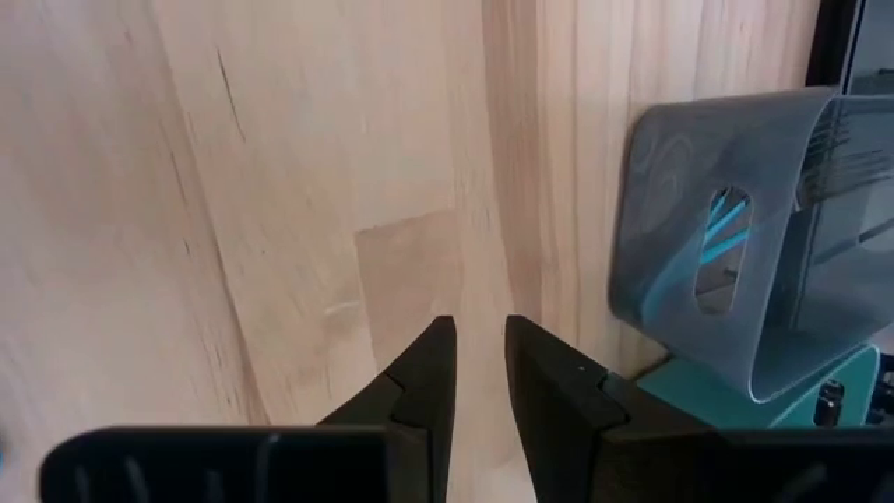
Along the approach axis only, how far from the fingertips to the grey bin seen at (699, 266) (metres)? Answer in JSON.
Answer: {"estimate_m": 0.095}
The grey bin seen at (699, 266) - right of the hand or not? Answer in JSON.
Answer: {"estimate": true}
